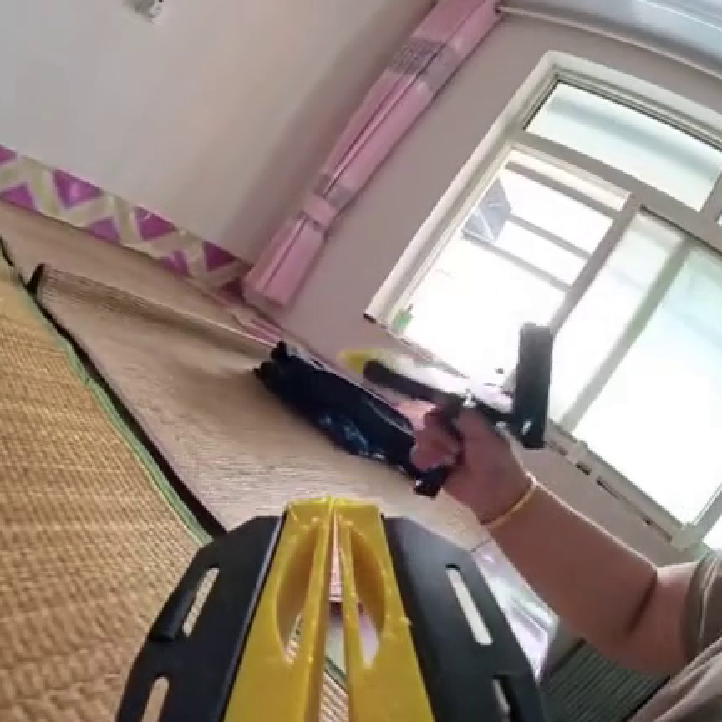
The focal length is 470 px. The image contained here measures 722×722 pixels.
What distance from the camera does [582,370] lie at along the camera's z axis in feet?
7.307

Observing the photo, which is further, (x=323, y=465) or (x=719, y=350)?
(x=719, y=350)

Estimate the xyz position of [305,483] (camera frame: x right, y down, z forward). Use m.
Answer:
(-0.094, 0.203, 0.767)

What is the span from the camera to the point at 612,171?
2359mm

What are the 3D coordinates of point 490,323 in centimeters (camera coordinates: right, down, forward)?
(67.7, -21.6, 248.0)

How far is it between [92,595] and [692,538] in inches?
91.94

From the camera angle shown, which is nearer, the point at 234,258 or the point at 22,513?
the point at 22,513

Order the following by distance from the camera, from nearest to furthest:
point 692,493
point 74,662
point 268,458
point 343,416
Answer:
point 74,662 < point 268,458 < point 343,416 < point 692,493

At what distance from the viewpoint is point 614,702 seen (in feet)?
4.948

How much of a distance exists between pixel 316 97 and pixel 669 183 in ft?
6.647

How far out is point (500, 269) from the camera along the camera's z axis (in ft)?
8.376

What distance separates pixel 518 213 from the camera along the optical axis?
8.614 ft

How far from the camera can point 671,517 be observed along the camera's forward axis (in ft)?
5.978

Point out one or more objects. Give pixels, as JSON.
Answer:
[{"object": "window", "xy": [672, 330]}]

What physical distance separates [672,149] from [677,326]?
1.091m

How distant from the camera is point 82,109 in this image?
186.3 centimetres

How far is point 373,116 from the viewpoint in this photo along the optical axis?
105.86 inches

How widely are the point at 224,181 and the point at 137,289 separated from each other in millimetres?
1383
